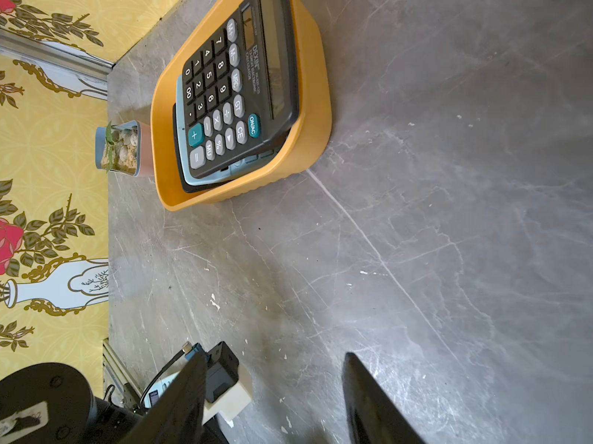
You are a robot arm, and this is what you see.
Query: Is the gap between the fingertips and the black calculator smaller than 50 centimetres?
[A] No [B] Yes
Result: B
